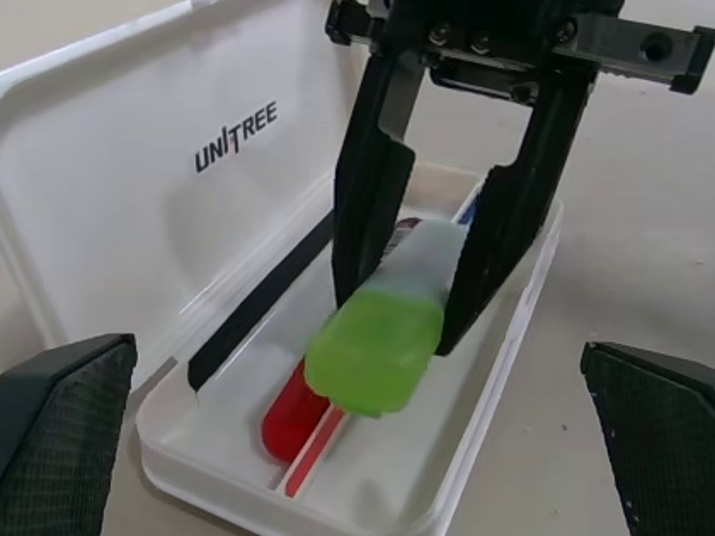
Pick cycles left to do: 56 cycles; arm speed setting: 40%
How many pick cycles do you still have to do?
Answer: 56 cycles
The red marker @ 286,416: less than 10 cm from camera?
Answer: Nope
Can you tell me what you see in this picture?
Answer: A black gripper holds a green and white object over an open white case with red items inside, with dark finger pads at both sides of the view.
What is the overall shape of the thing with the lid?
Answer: A rectangle with rounded corners
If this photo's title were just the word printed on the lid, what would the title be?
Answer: Unitree
